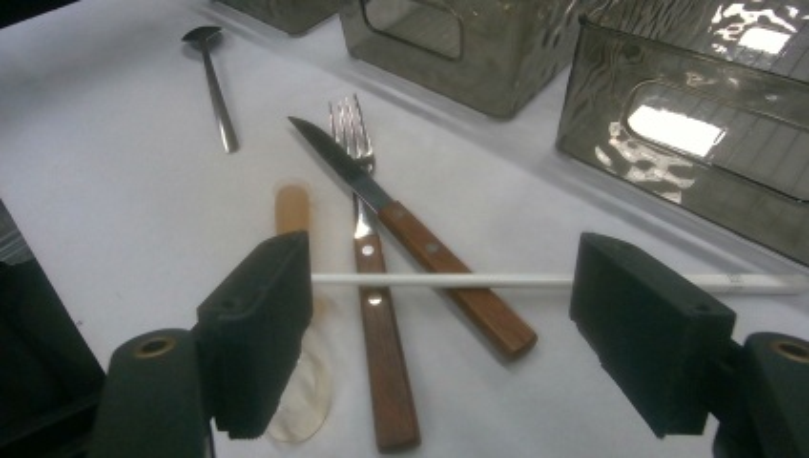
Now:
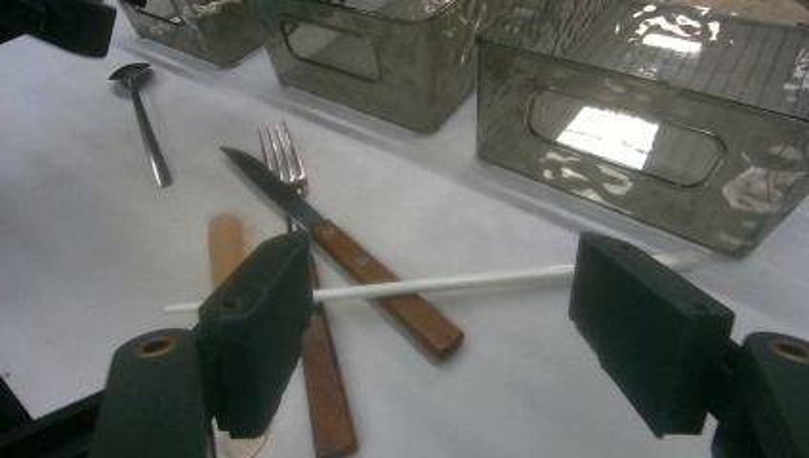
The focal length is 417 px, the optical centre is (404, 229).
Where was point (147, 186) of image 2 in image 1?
[215, 150]
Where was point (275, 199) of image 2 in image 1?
[342, 175]
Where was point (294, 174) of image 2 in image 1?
[362, 150]
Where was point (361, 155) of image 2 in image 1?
[431, 137]
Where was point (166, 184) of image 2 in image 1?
[234, 150]
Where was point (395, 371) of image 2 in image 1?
[461, 366]
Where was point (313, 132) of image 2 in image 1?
[382, 109]
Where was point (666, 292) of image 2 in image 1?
on the gripper
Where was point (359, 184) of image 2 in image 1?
[428, 166]
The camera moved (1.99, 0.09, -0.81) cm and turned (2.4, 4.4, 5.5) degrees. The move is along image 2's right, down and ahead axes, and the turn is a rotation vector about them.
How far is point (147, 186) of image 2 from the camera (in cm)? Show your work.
In image 1: (215, 150)
Lens distortion: small
Corrected for the turn = (215, 150) rotated by (-2.4, -4.4, -5.5) degrees = (170, 186)
Disparity in x = 170 - 147 = 23 px
Pixels from centre = 170 - 404 = -234 px
Depth = (focal length · move right - pixels from centre · move ahead) / disparity = (417 · 1.99 - (-234) · (-0.81)) / 23 = (829.83 - 189.54) / 23 = 640.29 / 23 = 27.8 cm
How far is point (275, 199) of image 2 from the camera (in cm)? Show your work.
In image 1: (342, 175)
Lens distortion: small
Corrected for the turn = (342, 175) rotated by (-2.4, -4.4, -5.5) degrees = (305, 200)
Disparity in x = 305 - 275 = 30 px
Pixels from centre = 305 - 404 = -99 px
Depth = (focal length · move right - pixels from centre · move ahead) / disparity = (417 · 1.99 - (-99) · (-0.81)) / 30 = (829.83 - 80.19) / 30 = 749.64 / 30 = 25.0 cm
